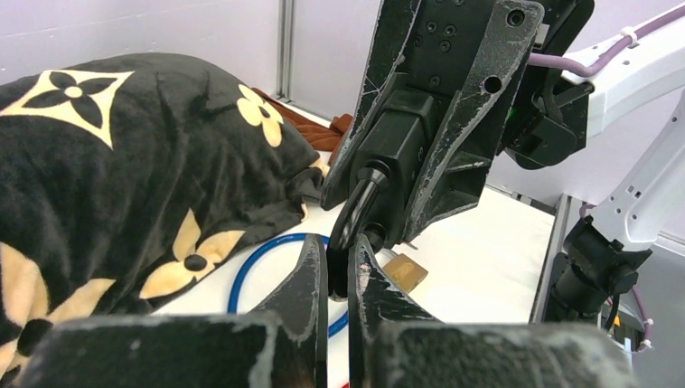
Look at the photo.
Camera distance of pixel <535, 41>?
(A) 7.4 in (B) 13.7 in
A
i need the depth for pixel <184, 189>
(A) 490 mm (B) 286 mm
A
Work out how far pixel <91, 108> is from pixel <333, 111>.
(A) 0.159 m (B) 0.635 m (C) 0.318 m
B
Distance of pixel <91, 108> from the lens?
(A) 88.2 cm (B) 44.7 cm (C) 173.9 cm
B
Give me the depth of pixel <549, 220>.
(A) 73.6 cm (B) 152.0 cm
A
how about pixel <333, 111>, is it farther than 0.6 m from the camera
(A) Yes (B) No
A
